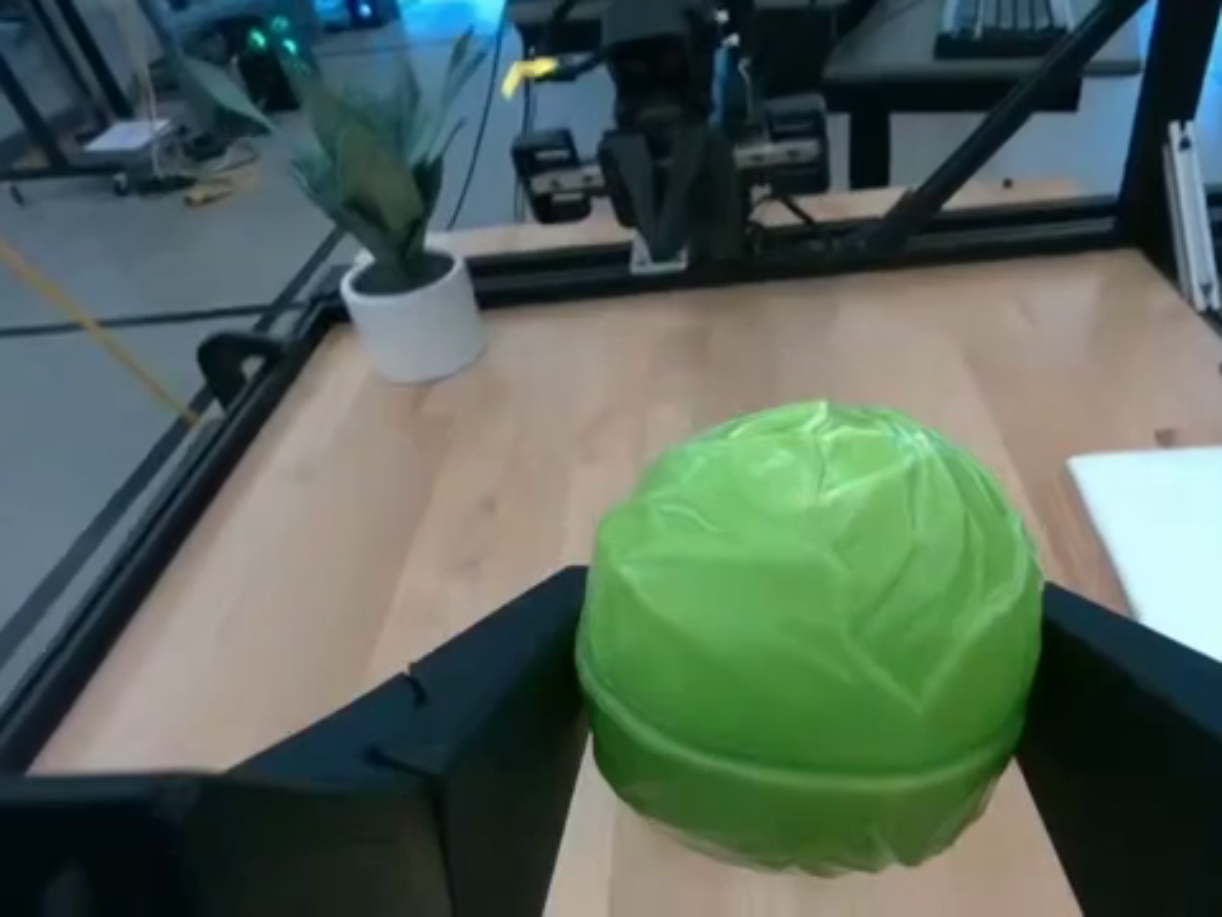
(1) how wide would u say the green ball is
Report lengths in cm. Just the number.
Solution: 4.5
